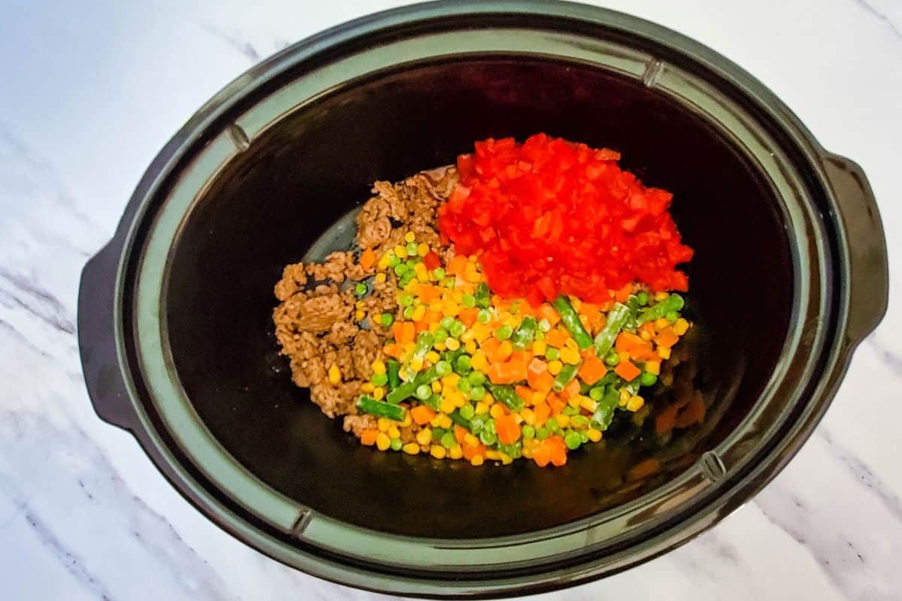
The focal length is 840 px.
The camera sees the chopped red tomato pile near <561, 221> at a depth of 0.414 metres.
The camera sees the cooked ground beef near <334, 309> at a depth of 0.455 metres.
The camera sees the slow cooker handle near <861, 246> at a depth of 0.355 metres.
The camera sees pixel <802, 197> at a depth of 0.362 metres.
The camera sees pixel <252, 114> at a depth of 0.381 metres.
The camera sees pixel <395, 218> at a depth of 0.474 metres.
